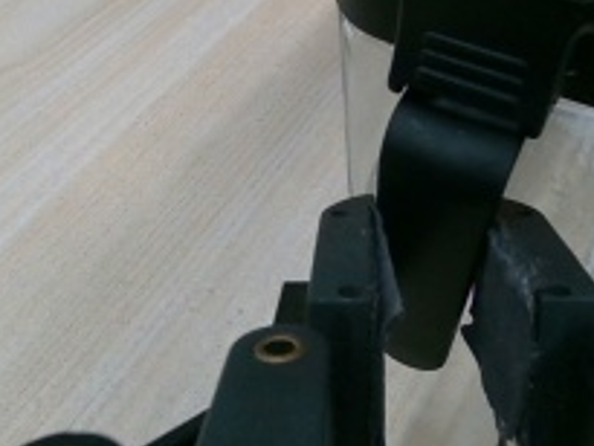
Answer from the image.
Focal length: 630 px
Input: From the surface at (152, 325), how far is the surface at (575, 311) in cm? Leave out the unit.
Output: 11.2
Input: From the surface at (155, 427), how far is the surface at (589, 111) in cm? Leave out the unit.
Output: 11.2
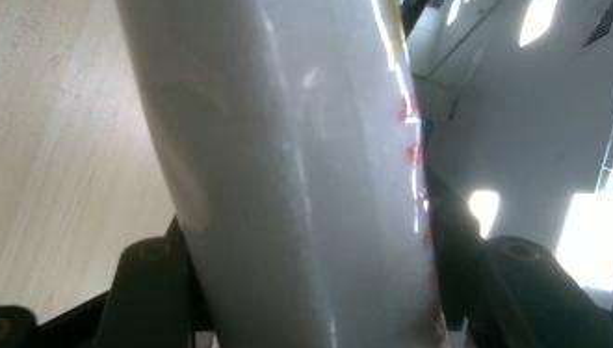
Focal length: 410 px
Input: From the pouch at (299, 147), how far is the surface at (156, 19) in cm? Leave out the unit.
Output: 2.7
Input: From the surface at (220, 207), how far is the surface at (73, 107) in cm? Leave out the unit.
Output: 23.0
